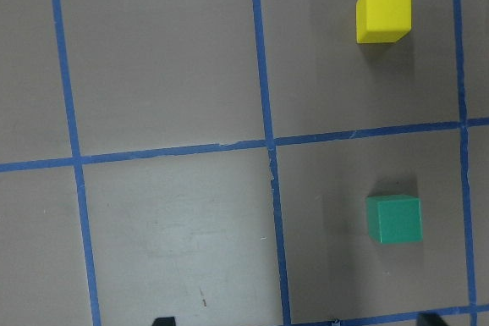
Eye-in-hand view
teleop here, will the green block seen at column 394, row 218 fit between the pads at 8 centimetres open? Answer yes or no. Yes.
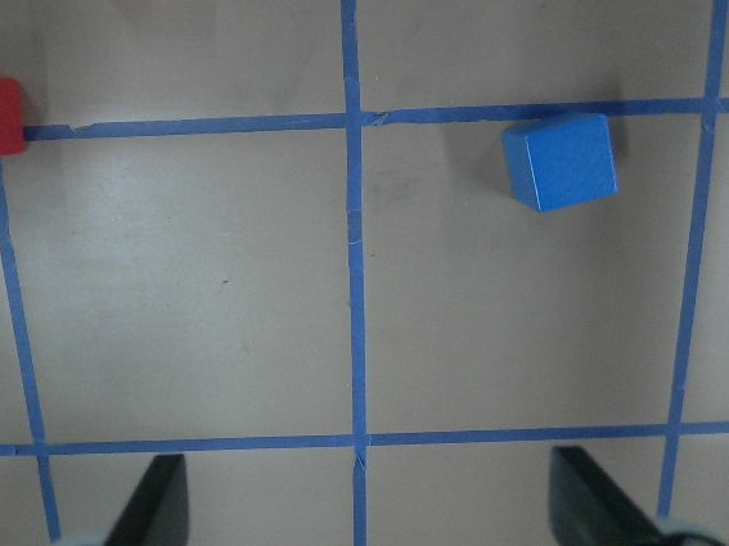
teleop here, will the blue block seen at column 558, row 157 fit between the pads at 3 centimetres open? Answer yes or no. No.
